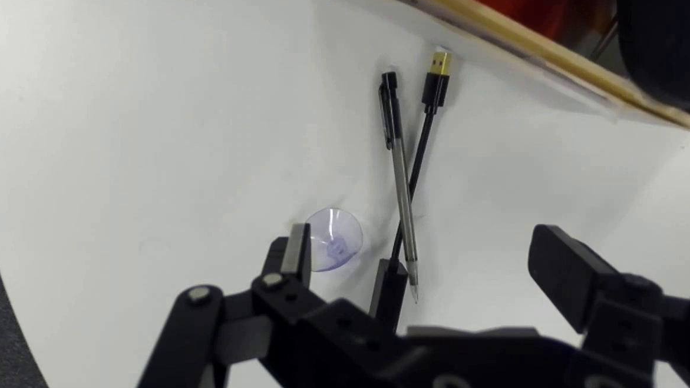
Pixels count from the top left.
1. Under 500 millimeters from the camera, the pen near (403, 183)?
yep
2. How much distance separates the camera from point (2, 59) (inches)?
9.2 inches or so.
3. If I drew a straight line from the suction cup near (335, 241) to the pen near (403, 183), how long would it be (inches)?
I'd say 2.4 inches.
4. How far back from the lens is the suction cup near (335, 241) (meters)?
Its depth is about 0.276 meters.
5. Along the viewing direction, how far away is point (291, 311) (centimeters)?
It's roughly 10.0 centimeters from the lens.
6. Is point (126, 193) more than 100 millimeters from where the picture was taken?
yep
